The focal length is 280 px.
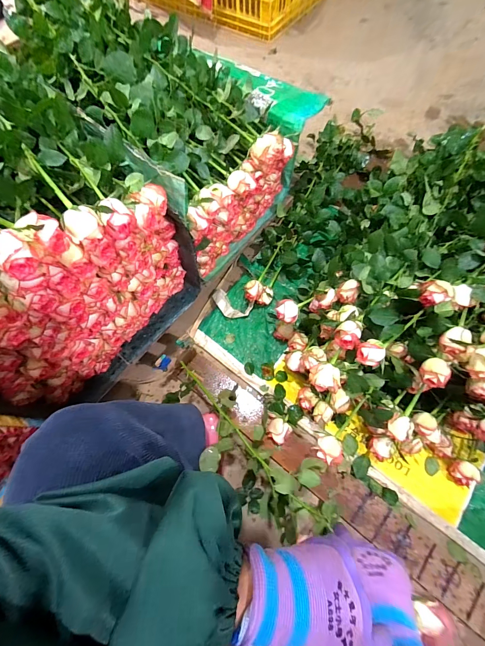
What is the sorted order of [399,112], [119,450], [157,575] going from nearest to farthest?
[157,575]
[119,450]
[399,112]

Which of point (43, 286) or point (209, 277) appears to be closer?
point (43, 286)

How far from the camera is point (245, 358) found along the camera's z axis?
72.9 cm

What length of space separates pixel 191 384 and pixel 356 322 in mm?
373

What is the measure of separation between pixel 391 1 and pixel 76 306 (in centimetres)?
215.9

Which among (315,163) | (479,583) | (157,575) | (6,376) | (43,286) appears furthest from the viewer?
(315,163)

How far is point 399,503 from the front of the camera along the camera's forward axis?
603 millimetres

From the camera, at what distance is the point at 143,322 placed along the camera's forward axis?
656mm

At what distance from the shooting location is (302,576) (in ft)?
0.788

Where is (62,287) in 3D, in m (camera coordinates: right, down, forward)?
(-0.249, -0.049, 0.390)

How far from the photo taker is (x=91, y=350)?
1.719 ft

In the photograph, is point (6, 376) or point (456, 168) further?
point (456, 168)

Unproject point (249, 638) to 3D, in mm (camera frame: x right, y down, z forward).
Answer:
(5, 229, 204)

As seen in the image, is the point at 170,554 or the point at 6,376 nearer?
the point at 170,554

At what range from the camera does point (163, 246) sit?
54.0cm

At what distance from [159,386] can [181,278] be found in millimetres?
282

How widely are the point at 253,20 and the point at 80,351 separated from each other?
65.82 inches

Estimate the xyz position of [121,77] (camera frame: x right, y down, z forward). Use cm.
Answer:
(-20.8, -42.3, 48.3)

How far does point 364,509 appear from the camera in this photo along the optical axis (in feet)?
1.962

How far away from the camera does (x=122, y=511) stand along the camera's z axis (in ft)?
0.728

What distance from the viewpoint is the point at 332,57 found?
1.277 meters

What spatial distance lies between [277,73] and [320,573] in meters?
1.590

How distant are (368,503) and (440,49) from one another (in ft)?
6.123
